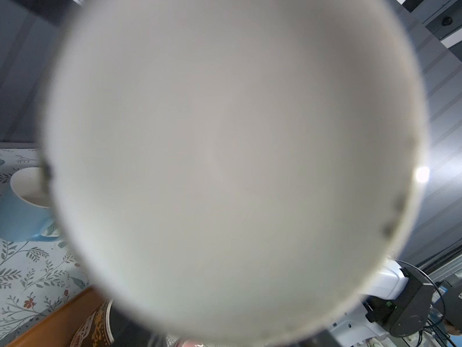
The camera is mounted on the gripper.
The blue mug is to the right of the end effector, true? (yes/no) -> no
